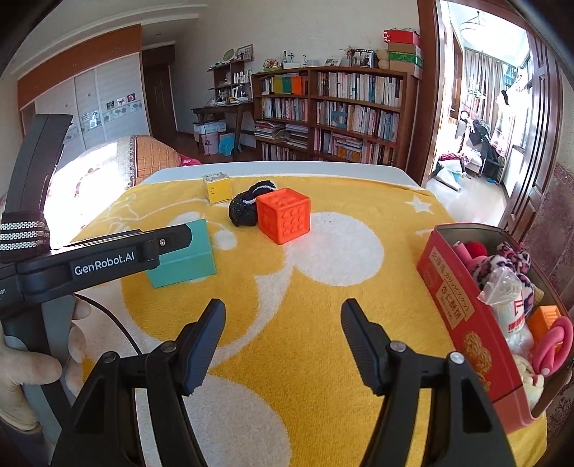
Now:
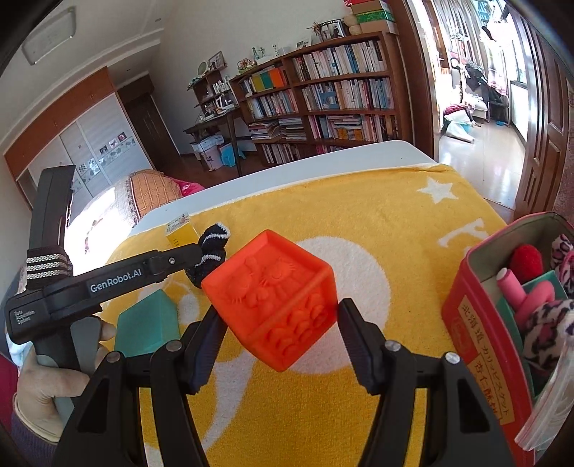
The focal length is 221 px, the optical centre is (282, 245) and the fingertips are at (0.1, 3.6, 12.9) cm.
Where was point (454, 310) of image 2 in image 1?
[426, 259]
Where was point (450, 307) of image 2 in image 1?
[423, 260]
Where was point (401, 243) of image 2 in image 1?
[391, 228]
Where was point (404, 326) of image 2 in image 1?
[393, 269]
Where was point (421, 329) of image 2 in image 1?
[404, 273]
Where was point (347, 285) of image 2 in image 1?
[353, 241]
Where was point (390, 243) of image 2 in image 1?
[383, 226]
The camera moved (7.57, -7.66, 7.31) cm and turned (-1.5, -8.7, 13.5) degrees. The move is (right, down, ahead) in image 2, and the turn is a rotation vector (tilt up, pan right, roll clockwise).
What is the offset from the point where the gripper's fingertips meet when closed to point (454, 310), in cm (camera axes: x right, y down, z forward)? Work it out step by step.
Match in image 1: (426, 259)
Lens distortion: too large to triangulate
Depth: about 11.6 cm
Right of the camera: about 12.2 cm
Down from the camera: about 4.6 cm
From the fingertips = (right, down, depth) - fingertips = (12.2, 4.6, 11.6) - (0.1, 3.6, 12.9) = (12.1, 1.0, -1.3) cm
If I closed now, would that point be between the fingertips? no
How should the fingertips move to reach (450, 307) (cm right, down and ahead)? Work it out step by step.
Match in image 1: (423, 260)
Lens distortion: too large to triangulate
Depth: about 12.3 cm
Right of the camera: about 12.4 cm
Down from the camera: about 4.6 cm
From the fingertips = (right, down, depth) - fingertips = (12.4, 4.6, 12.3) - (0.1, 3.6, 12.9) = (12.3, 1.0, -0.6) cm
If I closed now, would that point be between the fingertips? no
